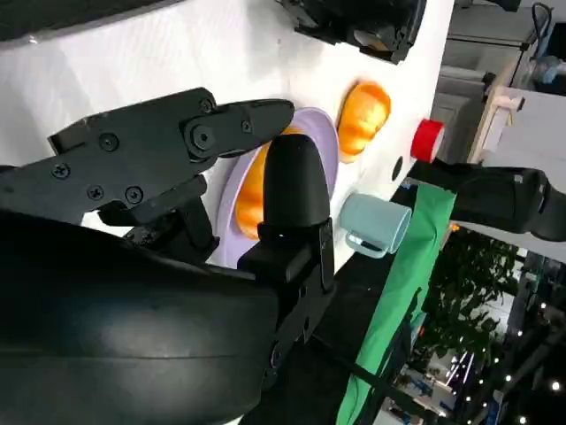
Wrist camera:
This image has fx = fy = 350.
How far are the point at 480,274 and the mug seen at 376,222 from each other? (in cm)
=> 359.0
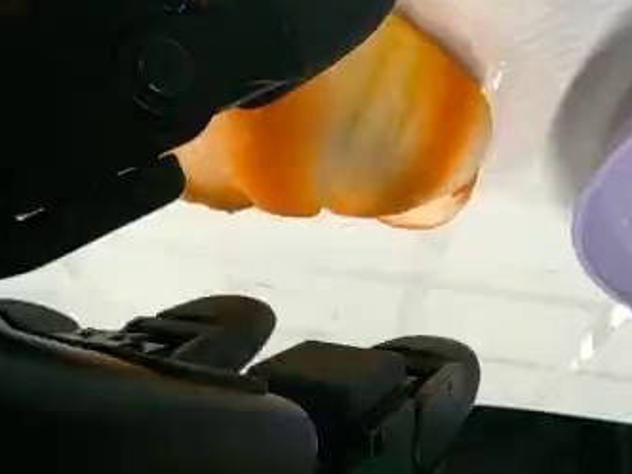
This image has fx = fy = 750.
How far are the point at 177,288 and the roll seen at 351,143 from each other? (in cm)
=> 22.0
